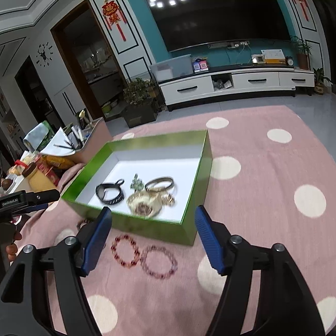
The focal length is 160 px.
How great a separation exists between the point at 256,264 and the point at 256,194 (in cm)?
20.6

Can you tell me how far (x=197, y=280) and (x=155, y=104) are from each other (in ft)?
6.320

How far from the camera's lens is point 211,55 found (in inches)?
61.14

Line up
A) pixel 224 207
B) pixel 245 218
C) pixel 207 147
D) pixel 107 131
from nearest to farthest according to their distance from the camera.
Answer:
pixel 245 218 → pixel 224 207 → pixel 207 147 → pixel 107 131

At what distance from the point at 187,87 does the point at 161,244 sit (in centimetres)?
174.5

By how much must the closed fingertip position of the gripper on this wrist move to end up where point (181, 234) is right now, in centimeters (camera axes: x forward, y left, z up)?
(5.6, -2.8, -4.5)

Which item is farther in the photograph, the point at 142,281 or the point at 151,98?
the point at 151,98

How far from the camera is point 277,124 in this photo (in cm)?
36.6

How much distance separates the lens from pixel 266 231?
188mm

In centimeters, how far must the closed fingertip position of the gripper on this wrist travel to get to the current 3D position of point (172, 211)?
14.7

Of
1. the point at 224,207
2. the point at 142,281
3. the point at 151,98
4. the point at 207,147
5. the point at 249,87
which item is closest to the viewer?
the point at 142,281

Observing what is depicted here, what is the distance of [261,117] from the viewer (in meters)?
0.412

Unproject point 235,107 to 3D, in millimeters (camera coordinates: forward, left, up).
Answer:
(1493, -718, 628)

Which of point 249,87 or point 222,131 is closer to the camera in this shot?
point 222,131

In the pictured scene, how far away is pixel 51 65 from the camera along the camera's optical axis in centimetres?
179.0

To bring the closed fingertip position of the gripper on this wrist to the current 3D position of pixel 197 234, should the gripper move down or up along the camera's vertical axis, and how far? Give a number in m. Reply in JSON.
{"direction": "down", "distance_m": 0.065}

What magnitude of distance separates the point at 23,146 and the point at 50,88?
184.7 cm

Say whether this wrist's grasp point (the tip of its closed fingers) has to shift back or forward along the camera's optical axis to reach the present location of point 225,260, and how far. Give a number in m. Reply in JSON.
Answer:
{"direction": "back", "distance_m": 0.063}

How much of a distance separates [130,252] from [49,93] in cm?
335.9

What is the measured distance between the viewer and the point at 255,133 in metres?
0.365

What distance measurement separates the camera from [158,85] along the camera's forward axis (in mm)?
1792

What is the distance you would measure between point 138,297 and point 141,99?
204.7 cm

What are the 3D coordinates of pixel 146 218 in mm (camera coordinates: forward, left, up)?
(186, 26, -62)

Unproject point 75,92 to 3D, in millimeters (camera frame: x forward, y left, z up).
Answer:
(2173, 1553, 1306)

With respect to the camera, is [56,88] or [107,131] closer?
[107,131]

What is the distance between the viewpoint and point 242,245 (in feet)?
0.230

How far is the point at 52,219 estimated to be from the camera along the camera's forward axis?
34.4cm
